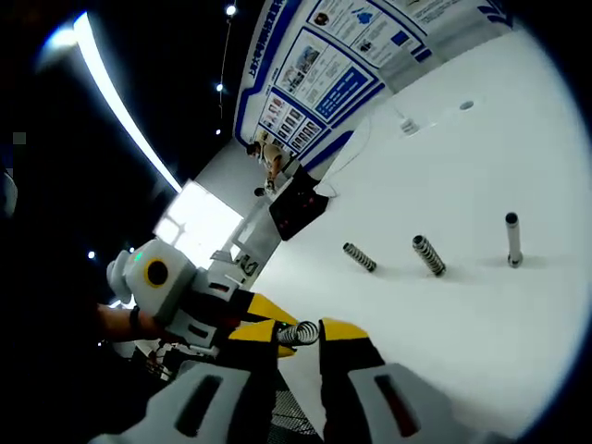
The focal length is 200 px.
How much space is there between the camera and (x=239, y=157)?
458.1cm

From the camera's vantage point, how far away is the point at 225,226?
4339mm

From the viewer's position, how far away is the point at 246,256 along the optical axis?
2174 millimetres

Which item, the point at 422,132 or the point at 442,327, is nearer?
the point at 442,327

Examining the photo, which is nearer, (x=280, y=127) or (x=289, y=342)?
(x=289, y=342)

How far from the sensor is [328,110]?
2.375 metres

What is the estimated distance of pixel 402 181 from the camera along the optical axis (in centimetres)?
32.0

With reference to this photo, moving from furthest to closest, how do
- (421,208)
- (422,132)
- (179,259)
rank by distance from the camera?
(422,132), (421,208), (179,259)

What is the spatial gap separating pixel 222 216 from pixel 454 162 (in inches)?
181.15

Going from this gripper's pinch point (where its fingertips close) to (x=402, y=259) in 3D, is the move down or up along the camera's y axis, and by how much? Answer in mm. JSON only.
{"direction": "up", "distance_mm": 23}

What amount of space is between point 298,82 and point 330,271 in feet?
9.067

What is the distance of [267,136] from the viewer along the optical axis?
12.163ft

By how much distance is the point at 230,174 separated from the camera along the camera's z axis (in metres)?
4.479

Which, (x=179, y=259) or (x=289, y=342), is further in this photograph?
(x=179, y=259)

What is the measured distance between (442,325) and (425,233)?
12.3cm

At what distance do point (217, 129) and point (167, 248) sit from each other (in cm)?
487.2

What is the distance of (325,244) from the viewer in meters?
0.438

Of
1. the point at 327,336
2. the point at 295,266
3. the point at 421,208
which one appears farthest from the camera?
the point at 295,266

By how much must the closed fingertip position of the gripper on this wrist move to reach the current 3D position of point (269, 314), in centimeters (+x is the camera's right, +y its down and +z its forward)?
(-2.8, 0.5, 1.7)

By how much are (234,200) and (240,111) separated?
2087 millimetres

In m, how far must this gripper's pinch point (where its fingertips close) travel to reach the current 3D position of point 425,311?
0.124

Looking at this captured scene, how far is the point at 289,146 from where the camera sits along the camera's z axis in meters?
3.650

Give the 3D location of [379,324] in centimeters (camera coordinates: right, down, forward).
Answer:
(9.1, 10.7, 18.8)

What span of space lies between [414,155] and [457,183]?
15.8 centimetres

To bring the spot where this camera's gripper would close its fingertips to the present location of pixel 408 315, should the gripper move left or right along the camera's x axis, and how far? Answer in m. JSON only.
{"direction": "right", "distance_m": 0.108}

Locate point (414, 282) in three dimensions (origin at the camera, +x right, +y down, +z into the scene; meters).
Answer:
(0.128, 0.059, 0.183)

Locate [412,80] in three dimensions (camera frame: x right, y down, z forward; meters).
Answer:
(1.009, -1.338, 1.132)
